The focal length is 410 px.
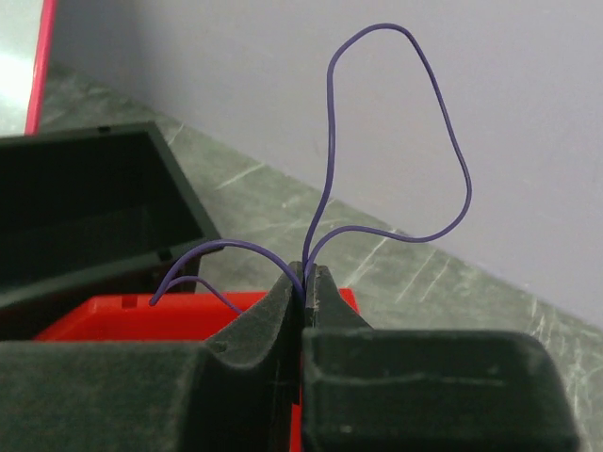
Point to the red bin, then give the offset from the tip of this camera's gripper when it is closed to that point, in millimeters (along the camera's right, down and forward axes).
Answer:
(154, 325), offset (-79, 33, 66)

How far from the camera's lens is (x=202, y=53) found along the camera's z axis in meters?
0.38

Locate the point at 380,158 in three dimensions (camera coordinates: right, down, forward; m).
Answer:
(0.074, -0.063, 0.379)

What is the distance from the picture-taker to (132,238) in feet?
1.05

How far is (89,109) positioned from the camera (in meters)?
0.40

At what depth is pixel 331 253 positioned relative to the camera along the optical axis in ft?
1.21

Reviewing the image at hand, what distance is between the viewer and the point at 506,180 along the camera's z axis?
348mm

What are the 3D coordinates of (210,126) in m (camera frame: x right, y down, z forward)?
(-0.092, -0.101, 0.421)

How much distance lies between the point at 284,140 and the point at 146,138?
0.15 meters

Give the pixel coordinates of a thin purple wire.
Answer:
[330, 122]

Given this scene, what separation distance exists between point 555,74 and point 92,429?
13.65 inches

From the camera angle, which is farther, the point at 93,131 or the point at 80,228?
the point at 80,228

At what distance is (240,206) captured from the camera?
0.38m

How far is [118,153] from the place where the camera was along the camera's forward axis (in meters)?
0.29

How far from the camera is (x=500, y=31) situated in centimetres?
28.1

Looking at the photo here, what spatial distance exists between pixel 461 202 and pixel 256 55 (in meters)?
0.23

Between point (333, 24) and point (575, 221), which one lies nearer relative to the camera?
point (333, 24)

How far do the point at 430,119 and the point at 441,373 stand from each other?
33.9 cm

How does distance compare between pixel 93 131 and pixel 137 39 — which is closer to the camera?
pixel 93 131
